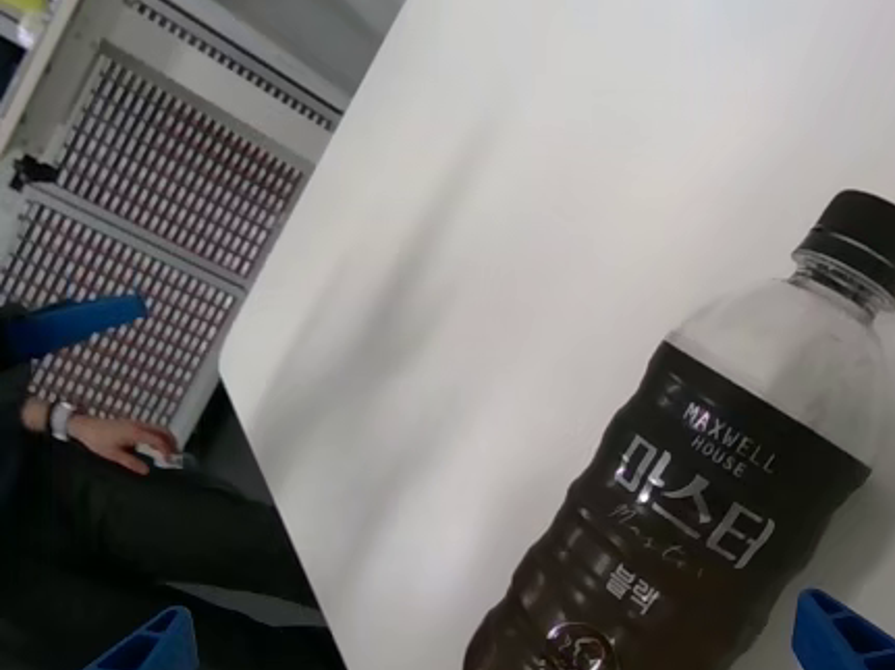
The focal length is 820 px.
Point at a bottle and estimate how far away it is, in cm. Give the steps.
Location: (731, 457)
Edges: (615, 419), (810, 553)
Apparent span = √((810 - 615)² + (553 - 419)²) = 237 px
True span ≈ 6.5 cm
Depth = focal length × true span / apparent span = 820 × 6.5 / 237 = 22.5 cm
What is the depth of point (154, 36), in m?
1.457
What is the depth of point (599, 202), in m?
0.417
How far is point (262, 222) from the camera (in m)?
3.433
